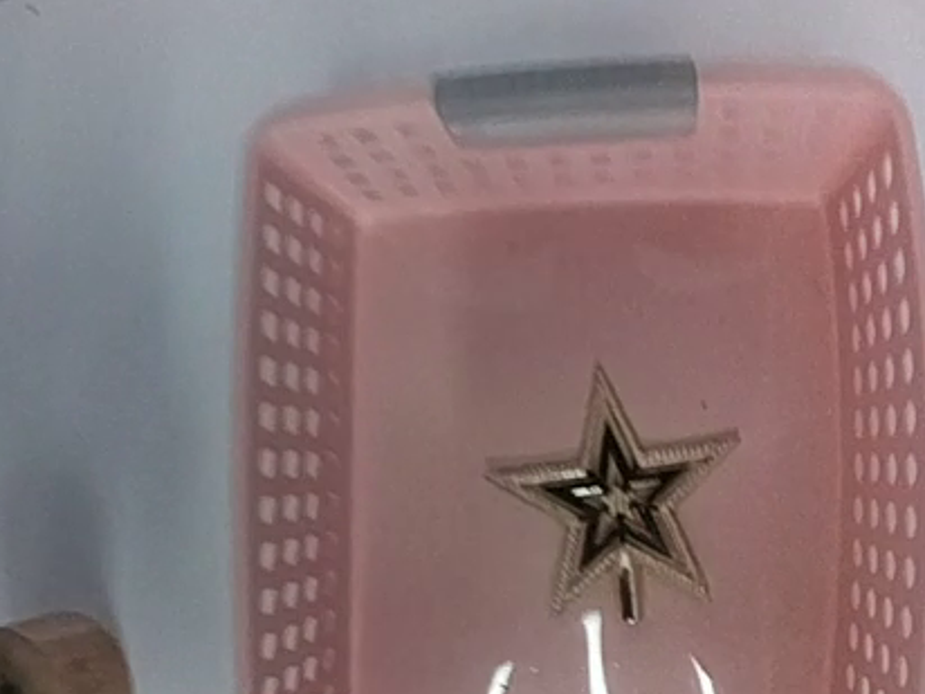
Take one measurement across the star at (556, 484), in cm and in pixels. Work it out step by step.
Physical size ≈ 7.3 cm
Opposite edges: (488, 472), (678, 508)
Size in pixels = √((678 − 488)² + (508 − 472)²) = 193 px
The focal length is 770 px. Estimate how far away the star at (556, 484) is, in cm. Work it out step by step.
Distance = focal length × physical size ÷ size in pixels = 770 × 7.3 ÷ 193 = 29.1 cm
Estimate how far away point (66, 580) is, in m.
0.35
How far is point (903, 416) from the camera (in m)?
0.20
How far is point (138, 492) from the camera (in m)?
0.34
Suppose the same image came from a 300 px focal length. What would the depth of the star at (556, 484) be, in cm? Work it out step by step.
Distance = focal length × physical size ÷ size in pixels = 300 × 7.3 ÷ 193 = 11.3 cm
